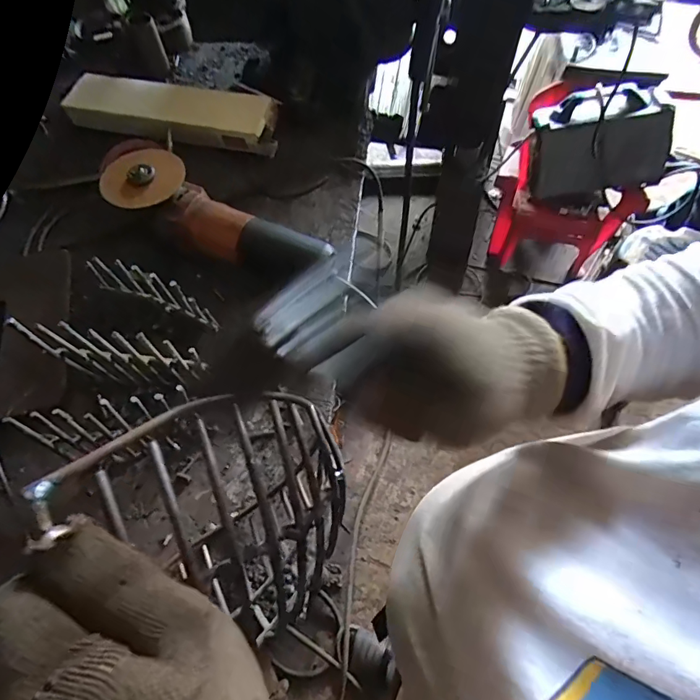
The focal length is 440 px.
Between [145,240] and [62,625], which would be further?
[145,240]

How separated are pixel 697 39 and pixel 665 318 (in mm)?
2526

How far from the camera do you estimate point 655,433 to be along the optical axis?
232mm

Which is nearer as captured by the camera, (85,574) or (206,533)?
(85,574)

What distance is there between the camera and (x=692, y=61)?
6.635ft

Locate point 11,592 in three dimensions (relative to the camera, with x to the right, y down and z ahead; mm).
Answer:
(-114, 82, 149)

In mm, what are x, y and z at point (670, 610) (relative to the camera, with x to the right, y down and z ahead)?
(126, 103, 175)

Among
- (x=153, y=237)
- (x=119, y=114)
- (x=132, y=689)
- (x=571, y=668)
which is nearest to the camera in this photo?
(x=132, y=689)

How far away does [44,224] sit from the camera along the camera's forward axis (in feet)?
1.911

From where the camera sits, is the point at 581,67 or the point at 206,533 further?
the point at 581,67

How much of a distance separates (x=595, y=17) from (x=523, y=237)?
2.018 ft

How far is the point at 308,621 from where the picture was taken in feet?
3.634

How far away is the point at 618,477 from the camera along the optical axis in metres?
0.232

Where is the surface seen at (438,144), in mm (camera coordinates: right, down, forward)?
(310, -717, 1545)

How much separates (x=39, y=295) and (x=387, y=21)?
0.584 metres

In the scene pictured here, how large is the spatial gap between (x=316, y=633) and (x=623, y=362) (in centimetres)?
110.6

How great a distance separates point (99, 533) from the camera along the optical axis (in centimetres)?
16.8

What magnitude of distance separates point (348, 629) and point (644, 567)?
1.084 meters

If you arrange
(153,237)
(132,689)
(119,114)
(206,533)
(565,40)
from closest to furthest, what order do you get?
(132,689)
(206,533)
(153,237)
(119,114)
(565,40)

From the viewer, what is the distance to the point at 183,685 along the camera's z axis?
0.478ft

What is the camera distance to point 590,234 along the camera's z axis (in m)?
1.463

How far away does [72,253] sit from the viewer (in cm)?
54.6

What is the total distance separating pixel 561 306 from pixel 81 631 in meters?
0.277
